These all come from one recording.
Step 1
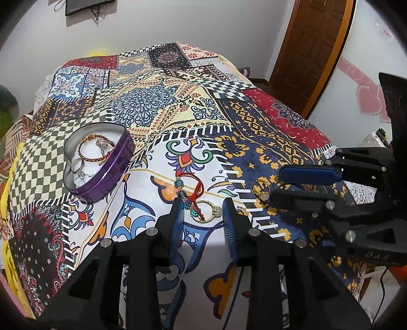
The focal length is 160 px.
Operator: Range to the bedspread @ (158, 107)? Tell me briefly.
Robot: Approximately 23.0 centimetres.
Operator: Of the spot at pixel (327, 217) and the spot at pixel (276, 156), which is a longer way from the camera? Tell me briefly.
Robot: The spot at pixel (276, 156) is more distant.
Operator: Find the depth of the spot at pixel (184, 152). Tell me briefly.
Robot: Around 15.4 centimetres.
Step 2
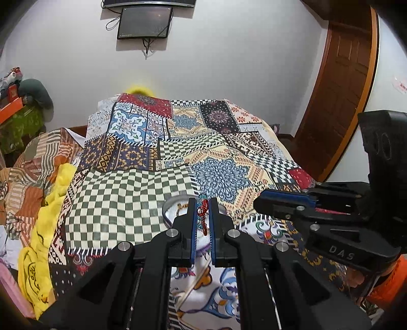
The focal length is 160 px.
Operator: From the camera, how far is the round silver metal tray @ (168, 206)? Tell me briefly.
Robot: 24.1 centimetres.
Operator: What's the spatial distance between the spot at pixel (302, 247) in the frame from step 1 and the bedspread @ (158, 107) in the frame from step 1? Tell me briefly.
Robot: It's about 24.9 centimetres.
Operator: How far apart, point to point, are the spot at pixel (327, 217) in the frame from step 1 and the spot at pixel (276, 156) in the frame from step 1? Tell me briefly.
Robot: Straight line: 9.9 centimetres.
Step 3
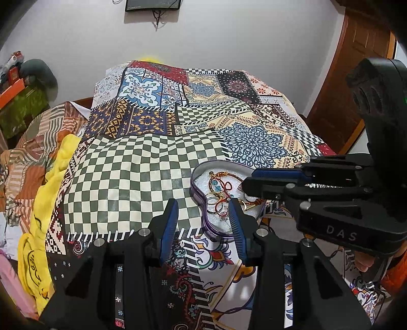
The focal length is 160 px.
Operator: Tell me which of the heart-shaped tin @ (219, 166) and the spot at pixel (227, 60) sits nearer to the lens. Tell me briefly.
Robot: That would be the heart-shaped tin @ (219, 166).
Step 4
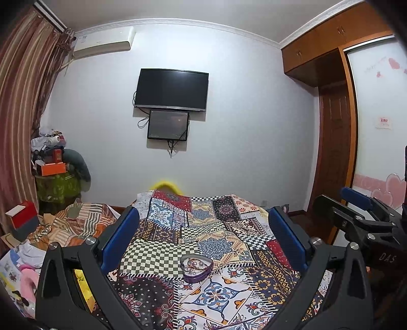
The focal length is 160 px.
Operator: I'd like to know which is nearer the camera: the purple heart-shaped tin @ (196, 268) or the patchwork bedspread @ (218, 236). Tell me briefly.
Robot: The purple heart-shaped tin.
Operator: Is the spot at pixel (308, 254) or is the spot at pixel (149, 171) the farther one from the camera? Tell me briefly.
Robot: the spot at pixel (149, 171)
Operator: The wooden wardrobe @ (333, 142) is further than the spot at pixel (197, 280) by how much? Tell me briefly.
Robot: About 120.7 centimetres further away.
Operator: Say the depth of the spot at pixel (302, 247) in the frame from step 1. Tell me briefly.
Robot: About 6.0 centimetres.
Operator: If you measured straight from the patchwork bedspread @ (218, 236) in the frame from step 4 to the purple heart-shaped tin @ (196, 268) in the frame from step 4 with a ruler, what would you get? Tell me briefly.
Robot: Around 21.8 centimetres.
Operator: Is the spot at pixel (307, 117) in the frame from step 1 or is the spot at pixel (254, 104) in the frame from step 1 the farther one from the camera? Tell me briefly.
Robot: The spot at pixel (307, 117) in the frame from step 1 is farther.
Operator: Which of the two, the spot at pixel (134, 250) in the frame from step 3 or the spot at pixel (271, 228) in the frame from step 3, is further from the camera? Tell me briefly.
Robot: The spot at pixel (271, 228) in the frame from step 3, by depth.
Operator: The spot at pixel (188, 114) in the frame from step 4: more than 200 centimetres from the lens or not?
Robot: nope
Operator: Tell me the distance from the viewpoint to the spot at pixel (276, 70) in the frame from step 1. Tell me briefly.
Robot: 163.9 centimetres, roughly.
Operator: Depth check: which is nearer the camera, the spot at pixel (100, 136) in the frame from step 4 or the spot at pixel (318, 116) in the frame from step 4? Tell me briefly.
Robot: Going with the spot at pixel (100, 136) in the frame from step 4.
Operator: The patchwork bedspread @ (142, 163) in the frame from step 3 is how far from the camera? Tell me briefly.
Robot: 22.1 centimetres or so.
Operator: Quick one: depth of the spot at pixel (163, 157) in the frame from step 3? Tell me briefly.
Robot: I'd estimate 23.4 centimetres.
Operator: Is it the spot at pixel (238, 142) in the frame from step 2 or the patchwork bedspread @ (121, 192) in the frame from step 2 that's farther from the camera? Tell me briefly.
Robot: The spot at pixel (238, 142) in the frame from step 2 is further away.
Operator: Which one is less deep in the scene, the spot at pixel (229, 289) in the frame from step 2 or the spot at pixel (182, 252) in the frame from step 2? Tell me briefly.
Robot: the spot at pixel (182, 252) in the frame from step 2
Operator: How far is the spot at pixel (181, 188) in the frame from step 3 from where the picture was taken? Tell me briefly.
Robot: 21.2 centimetres from the camera.
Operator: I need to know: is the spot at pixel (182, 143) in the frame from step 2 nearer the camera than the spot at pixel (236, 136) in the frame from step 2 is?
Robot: yep
